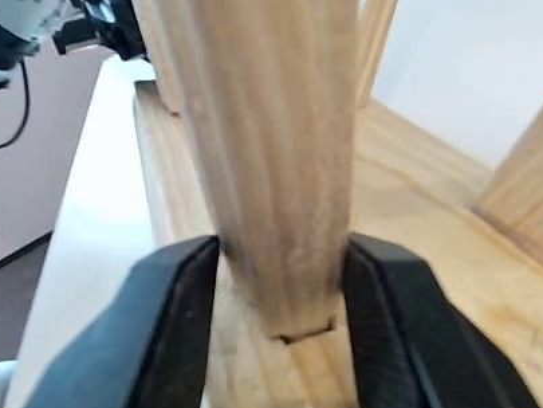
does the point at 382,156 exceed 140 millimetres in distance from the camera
yep
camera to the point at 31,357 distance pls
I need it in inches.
10.4 inches
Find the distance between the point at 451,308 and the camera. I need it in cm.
6.6 centimetres
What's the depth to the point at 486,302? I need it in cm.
13.4 centimetres
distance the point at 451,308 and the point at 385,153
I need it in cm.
16.1 centimetres
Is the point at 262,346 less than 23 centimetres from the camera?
yep
